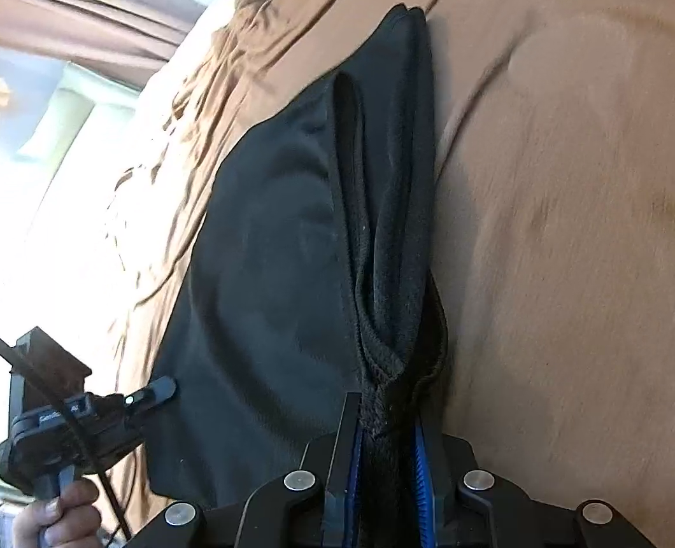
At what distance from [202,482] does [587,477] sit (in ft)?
0.671

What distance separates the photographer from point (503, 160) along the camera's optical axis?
0.137m

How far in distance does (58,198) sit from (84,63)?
621 mm

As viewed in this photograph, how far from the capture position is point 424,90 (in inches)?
7.14

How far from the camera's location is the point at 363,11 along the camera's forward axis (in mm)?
284

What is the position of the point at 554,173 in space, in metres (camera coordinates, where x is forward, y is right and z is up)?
(0.119, 0.070, 0.035)

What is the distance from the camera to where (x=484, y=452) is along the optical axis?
0.110 meters

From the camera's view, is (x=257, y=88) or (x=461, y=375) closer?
(x=461, y=375)

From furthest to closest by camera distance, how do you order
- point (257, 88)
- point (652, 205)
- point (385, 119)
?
point (257, 88) → point (385, 119) → point (652, 205)

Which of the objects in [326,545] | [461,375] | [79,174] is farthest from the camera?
[79,174]

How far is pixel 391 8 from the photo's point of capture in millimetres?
235

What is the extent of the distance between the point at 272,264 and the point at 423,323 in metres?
0.108

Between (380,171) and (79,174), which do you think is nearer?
(380,171)

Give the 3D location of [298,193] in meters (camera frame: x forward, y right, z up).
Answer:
(0.218, -0.021, 0.043)

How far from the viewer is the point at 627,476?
7.4 cm

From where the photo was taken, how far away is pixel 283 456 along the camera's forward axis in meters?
0.163

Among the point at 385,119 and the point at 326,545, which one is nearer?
the point at 326,545

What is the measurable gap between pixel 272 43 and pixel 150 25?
120.8 centimetres

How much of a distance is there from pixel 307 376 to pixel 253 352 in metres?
0.044

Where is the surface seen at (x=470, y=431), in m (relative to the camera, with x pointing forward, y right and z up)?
(0.117, 0.041, -0.049)

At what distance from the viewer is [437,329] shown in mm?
130

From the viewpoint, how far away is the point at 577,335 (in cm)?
9.9
